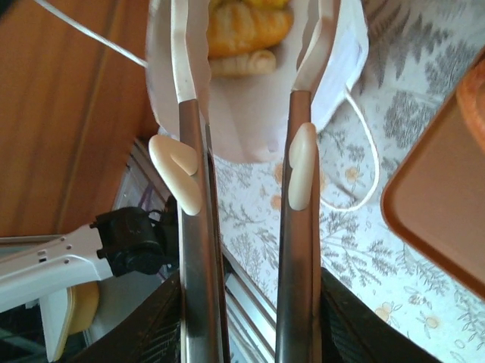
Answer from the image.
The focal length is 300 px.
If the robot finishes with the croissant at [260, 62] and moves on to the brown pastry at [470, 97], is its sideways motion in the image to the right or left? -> Right
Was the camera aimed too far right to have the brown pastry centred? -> No
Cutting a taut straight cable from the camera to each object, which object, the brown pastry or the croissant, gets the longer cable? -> The croissant
